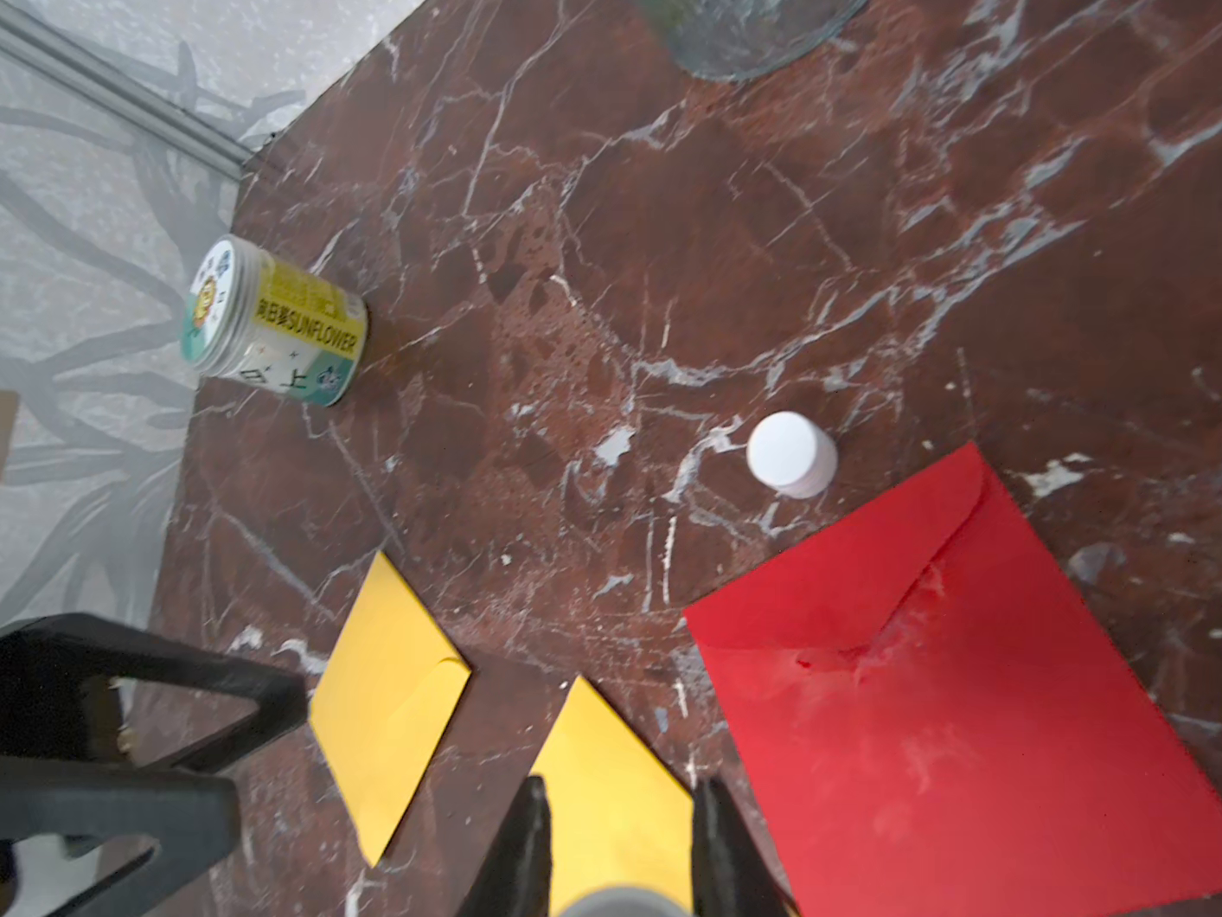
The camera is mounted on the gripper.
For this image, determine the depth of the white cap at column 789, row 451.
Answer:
approx. 19.0 centimeters
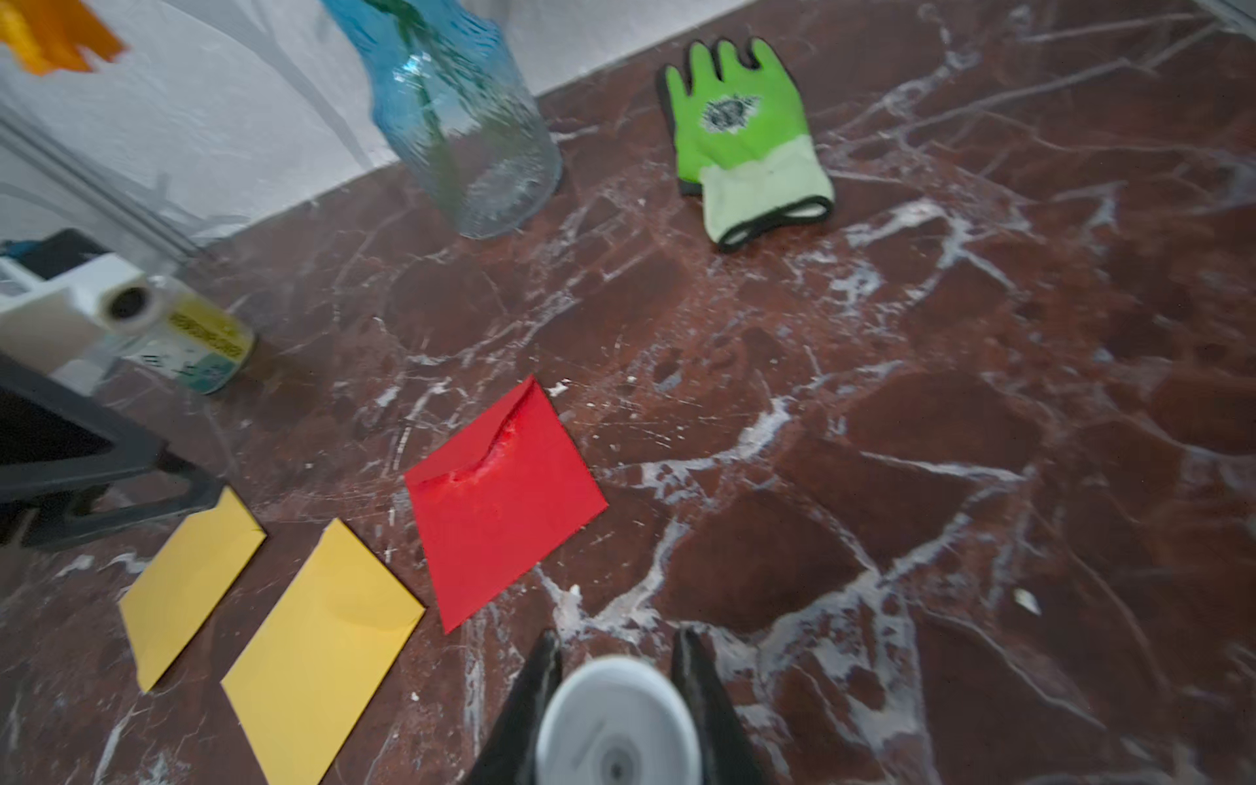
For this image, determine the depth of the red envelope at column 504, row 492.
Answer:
approx. 26.7 centimeters
